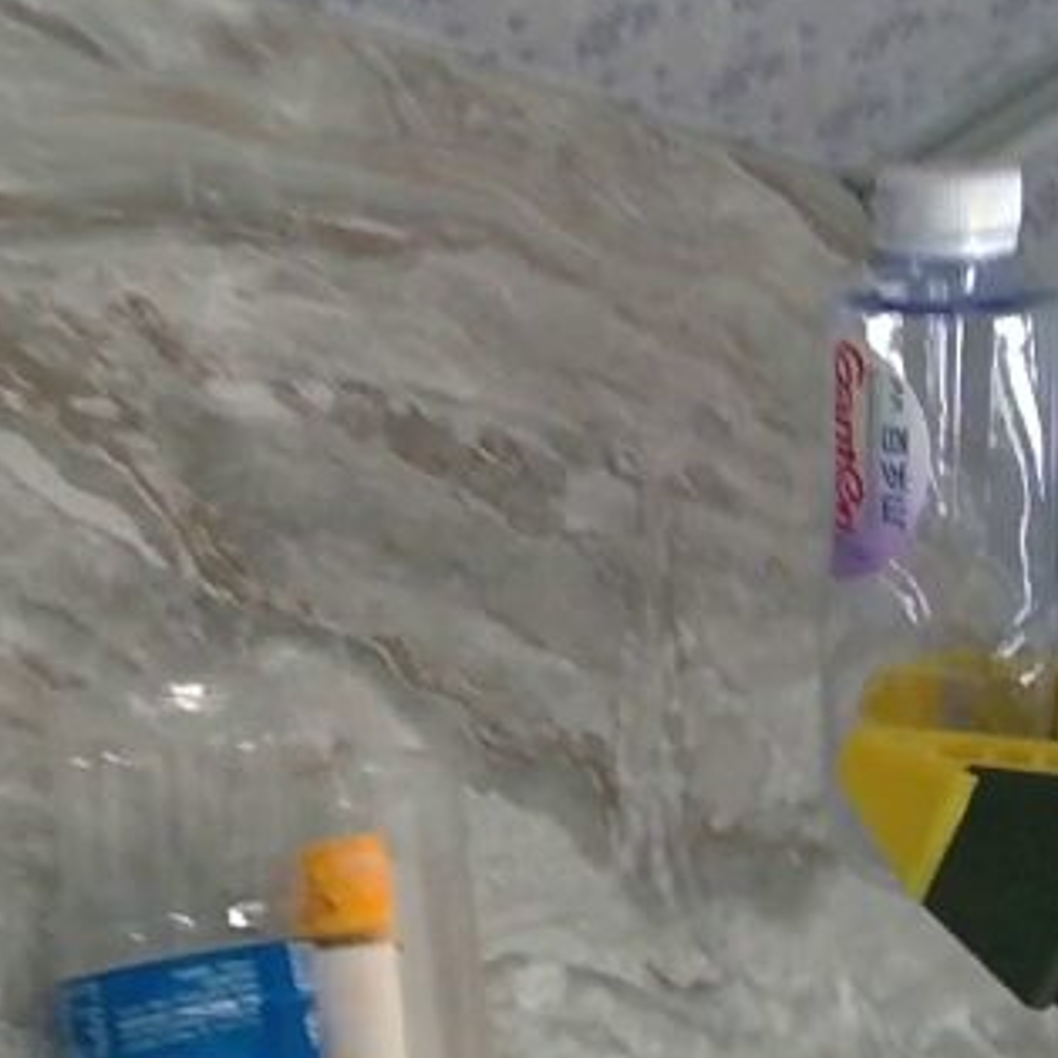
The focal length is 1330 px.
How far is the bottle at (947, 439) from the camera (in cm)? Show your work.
Physical span ≈ 13.5 cm
Edges: (942, 721), (952, 165)
Span in the image = √((952 - 942)² + (721 - 165)²) = 556 px
Distance from the camera = focal length · physical span / span in the image = 1330 · 13.5 / 556 = 32.3 cm
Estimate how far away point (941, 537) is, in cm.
30.7
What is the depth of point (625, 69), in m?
0.748
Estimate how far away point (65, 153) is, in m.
0.479
